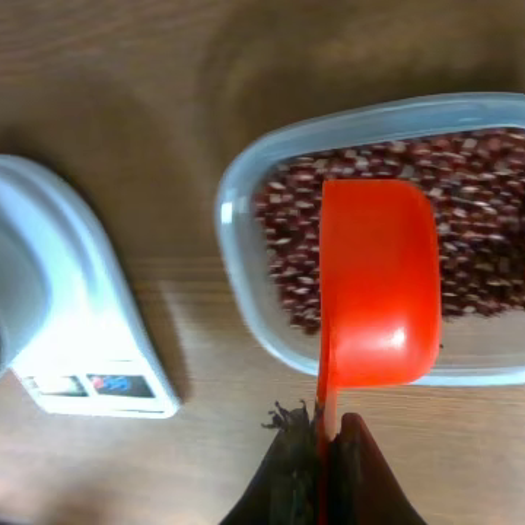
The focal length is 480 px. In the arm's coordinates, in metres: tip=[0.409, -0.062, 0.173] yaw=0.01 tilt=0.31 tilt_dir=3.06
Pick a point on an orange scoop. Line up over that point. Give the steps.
Orange scoop: pixel (381, 269)
Spot straight below the gripper: (356, 381)
Error right in the image ≈ 0.002 m
Error up in the image ≈ 0.025 m
Image right, in the arm's axes = (cos(yaw), sin(yaw)) = (cos(0.01), sin(0.01)) = (1.000, 0.010)
Image up, in the arm's axes = (-sin(yaw), cos(yaw)) = (-0.010, 1.000)
Move = error right × image right + error up × image up = 0.002 × (1.000, 0.010) + 0.025 × (-0.010, 1.000) = (0.002, 0.025) m
New position = tip + move = (0.409, -0.062) + (0.002, 0.025) = (0.411, -0.037) m
Distance to move = √(0.002² + 0.025²) = 0.025 m
Lined up to begin with (within 0.02 m)? 0.025 ≥ 0.02, so no
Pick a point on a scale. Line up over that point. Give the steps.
Scale: pixel (85, 366)
Spot straight below the gripper: (356, 381)
Error right in the image ≈ -0.262 m
Error up in the image ≈ -0.157 m (as if seen from straight overhead; perspective puts the point's pixel above the landing spot)
Image right, in the arm's axes = (cos(yaw), sin(yaw)) = (cos(0.01), sin(0.01)) = (1.000, 0.010)
Image up, in the arm's axes = (-sin(yaw), cos(yaw)) = (-0.010, 1.000)
Move = error right × image right + error up × image up = -0.262 × (1.000, 0.010) + (-0.157) × (-0.010, 1.000) = (-0.260, -0.160) m
New position = tip + move = (0.409, -0.062) + (-0.260, -0.160) = (0.149, -0.222) m
Distance to move = √((-0.260)² + (-0.160)²) = 0.305 m
Lined up to begin with (within 0.02 m)? 0.305 ≥ 0.02, so no
